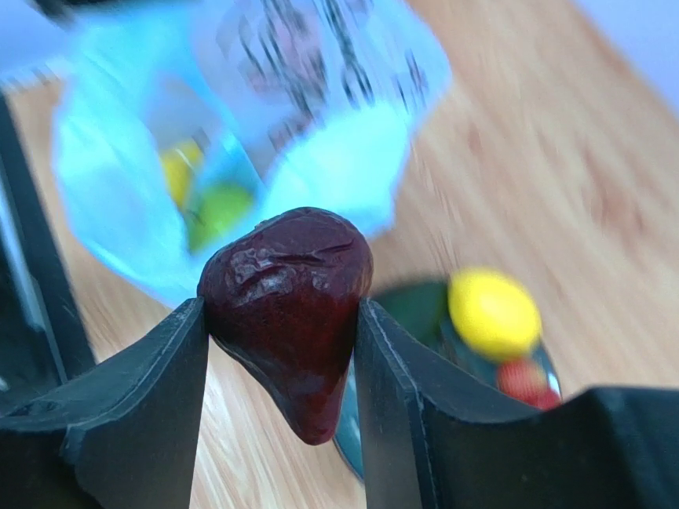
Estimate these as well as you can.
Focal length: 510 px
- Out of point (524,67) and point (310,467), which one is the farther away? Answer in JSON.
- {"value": "point (524,67)"}
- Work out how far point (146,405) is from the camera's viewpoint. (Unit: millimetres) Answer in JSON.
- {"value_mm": 78}
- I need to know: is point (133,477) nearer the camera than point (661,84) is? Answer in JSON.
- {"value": true}
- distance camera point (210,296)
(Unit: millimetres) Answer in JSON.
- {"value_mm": 138}
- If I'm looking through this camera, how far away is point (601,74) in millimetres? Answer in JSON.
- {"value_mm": 662}
